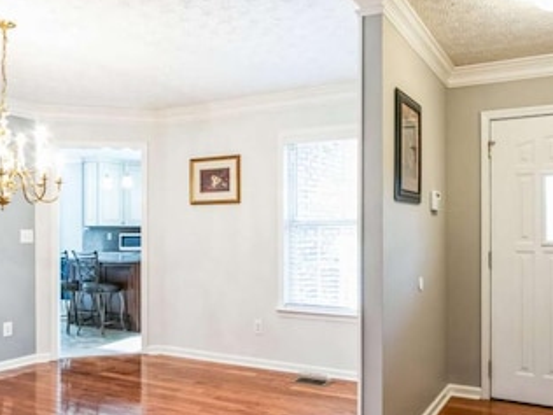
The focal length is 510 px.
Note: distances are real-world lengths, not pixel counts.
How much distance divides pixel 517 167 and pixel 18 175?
3248 millimetres

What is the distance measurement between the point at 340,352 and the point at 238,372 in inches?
36.0

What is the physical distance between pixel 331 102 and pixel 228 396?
2.46 meters

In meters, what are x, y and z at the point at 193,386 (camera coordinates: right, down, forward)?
(-0.63, 1.41, 3.99)

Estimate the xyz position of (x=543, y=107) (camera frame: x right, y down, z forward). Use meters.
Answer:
(1.82, -0.68, 3.30)

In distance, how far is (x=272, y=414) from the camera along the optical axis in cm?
332

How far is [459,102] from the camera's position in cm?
359

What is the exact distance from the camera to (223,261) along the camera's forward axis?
4.74 meters

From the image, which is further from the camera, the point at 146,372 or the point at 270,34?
the point at 146,372

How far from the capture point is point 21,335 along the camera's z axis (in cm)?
480

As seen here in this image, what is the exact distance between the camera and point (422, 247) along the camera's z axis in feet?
9.99

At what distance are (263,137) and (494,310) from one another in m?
2.41

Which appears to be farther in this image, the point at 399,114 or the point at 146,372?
the point at 146,372

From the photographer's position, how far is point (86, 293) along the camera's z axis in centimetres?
648

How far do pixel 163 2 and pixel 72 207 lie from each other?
19.8ft

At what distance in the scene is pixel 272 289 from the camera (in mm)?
4447

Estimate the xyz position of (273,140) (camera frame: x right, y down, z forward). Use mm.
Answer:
(0, -577, 4493)

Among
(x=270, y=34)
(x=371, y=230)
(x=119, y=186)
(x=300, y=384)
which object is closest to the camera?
(x=371, y=230)

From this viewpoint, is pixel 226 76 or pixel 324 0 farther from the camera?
pixel 226 76

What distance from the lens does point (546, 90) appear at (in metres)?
3.30

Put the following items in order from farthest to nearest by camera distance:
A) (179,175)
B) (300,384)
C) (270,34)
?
(179,175), (300,384), (270,34)

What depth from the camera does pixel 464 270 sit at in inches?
139

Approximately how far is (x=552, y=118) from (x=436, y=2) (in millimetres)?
1312
